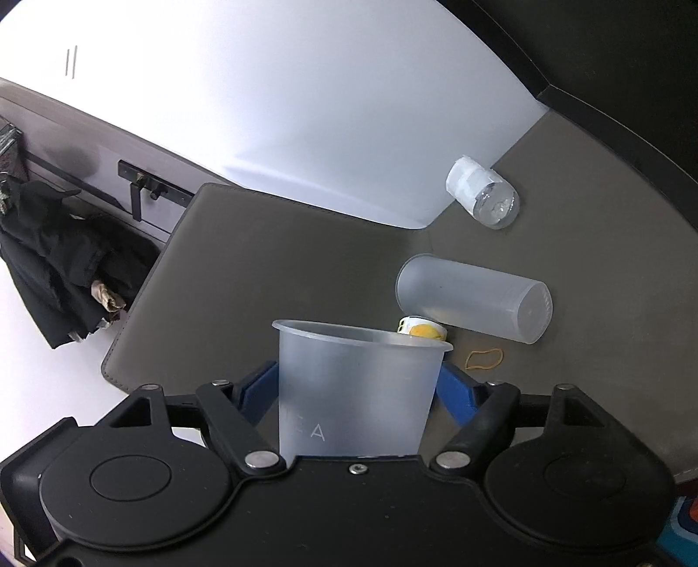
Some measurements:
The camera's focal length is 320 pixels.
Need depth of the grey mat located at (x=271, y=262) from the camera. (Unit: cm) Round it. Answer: 47 cm
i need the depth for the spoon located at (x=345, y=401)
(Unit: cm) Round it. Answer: I can't answer that: there isn't a spoon in the photo.
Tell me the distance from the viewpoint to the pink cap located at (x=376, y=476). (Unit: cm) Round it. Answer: I don't see the pink cap anywhere in the frame.
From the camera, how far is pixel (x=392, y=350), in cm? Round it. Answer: 11 cm
